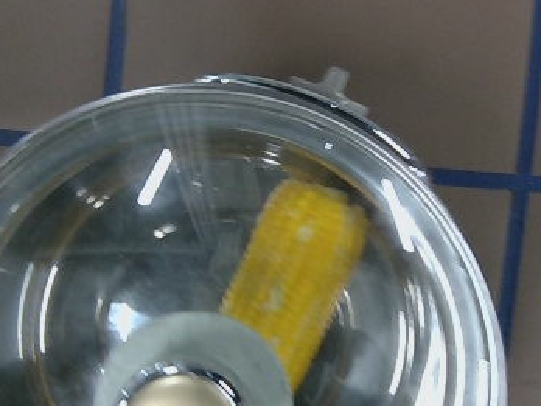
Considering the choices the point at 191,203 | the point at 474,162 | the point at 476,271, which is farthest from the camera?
the point at 474,162

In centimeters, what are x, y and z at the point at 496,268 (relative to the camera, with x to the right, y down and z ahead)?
(13.3, 3.8, 41.3)

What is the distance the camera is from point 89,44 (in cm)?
42.2

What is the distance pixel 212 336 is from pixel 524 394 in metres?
0.25

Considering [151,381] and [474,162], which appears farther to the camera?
[474,162]

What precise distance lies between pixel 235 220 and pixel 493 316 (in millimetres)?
152

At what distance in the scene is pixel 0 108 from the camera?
42.6cm

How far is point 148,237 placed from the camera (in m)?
0.38

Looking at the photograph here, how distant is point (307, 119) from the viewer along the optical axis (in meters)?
0.28

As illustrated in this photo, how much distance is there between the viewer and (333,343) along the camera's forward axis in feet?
1.23

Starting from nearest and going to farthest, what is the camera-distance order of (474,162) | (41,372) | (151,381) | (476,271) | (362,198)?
1. (151,381)
2. (476,271)
3. (362,198)
4. (41,372)
5. (474,162)

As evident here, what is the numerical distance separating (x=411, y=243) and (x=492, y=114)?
0.15m

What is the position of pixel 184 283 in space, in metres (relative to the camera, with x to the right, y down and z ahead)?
(-0.046, 0.044, 0.389)

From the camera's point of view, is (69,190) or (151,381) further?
(69,190)

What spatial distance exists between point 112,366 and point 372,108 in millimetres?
227

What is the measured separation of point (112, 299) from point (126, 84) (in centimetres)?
12.4

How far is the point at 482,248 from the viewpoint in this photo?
0.41 metres

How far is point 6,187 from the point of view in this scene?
0.30 m

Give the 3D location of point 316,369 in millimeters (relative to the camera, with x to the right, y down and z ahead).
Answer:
(24, 87, 373)

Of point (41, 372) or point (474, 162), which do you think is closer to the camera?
point (41, 372)

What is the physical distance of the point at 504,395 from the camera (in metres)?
0.28

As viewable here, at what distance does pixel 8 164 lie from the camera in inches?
11.40

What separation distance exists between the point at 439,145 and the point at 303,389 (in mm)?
159
